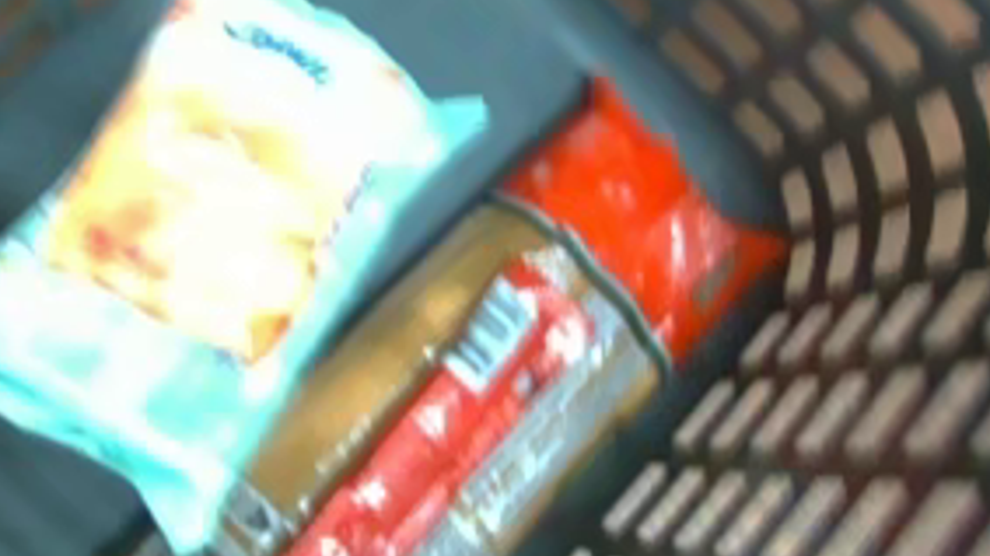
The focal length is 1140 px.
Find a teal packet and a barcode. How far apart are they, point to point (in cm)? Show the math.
Teal packet: at (127, 326), depth ≈ 24.7 cm
Barcode: at (501, 323), depth ≈ 34.0 cm
Difference across the image ≈ 8.7 cm
Depth difference = 34.0 - 24.7 = 9.3 cm
Distance = sqrt(difference across the image^2 + depth difference^2) = sqrt(8.7^2 + 9.3^2) = 12.7 cm
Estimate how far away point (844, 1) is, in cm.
32.3
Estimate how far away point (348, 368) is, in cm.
34.7
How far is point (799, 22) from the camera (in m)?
0.34
